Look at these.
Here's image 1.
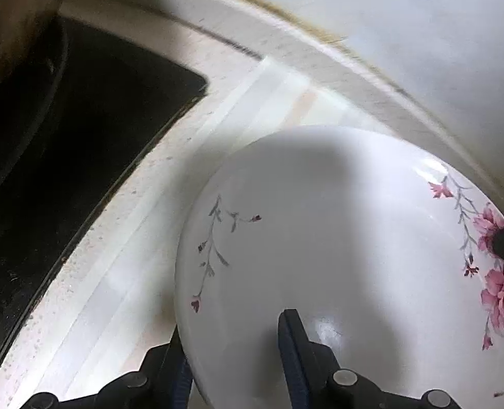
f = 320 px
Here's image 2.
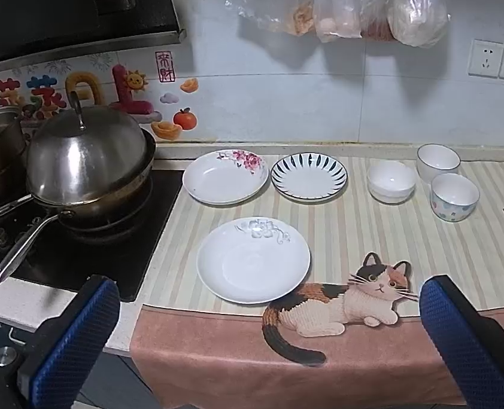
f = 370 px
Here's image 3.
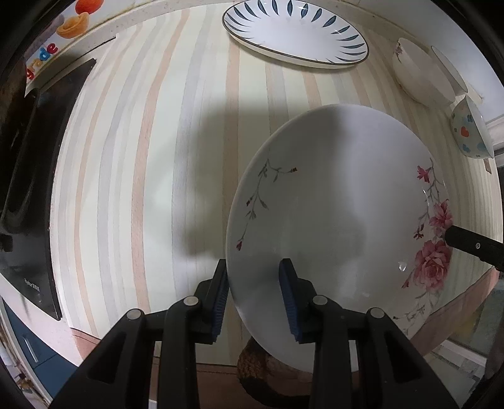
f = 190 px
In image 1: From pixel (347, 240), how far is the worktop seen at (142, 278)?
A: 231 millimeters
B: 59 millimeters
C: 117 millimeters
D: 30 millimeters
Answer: C: 117 millimeters
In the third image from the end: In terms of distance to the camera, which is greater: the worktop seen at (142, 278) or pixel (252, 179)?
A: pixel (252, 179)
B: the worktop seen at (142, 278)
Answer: B: the worktop seen at (142, 278)
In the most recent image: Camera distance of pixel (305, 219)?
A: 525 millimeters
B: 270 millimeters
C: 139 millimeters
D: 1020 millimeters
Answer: C: 139 millimeters
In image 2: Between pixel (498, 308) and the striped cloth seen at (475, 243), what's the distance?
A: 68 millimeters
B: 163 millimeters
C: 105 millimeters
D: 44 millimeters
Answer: B: 163 millimeters
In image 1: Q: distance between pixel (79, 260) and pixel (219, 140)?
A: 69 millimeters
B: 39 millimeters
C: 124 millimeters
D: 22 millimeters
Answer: C: 124 millimeters
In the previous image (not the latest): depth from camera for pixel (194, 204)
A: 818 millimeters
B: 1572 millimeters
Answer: A: 818 millimeters
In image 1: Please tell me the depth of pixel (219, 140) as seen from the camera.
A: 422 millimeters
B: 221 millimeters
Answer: B: 221 millimeters
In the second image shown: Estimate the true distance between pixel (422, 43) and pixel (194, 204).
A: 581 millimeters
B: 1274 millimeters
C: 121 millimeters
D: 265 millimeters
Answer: A: 581 millimeters
